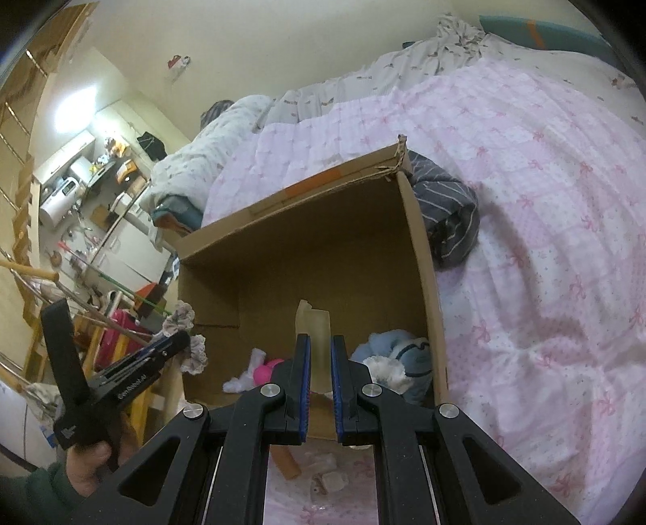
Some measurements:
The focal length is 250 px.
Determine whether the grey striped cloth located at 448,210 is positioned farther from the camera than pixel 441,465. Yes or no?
yes

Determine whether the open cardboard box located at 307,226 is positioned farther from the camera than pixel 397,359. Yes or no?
yes

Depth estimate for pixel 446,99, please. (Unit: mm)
Depth: 451 millimetres.

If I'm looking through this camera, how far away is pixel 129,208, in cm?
215.5 centimetres from the camera.

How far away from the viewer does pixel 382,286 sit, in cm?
Looks like 25.5 centimetres.

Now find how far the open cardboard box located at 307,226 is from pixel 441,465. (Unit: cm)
~21.8 centimetres

